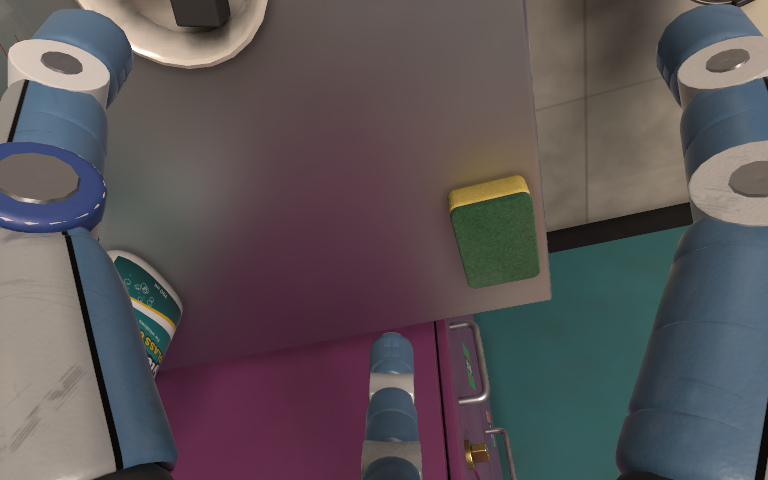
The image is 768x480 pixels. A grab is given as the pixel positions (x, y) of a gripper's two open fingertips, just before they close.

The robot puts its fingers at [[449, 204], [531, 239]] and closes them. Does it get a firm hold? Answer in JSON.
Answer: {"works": false, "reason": "too_narrow"}

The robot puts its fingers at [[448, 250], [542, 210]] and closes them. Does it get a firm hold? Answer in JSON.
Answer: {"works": true}

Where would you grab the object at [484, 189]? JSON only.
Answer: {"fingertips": [[444, 238], [542, 217]]}

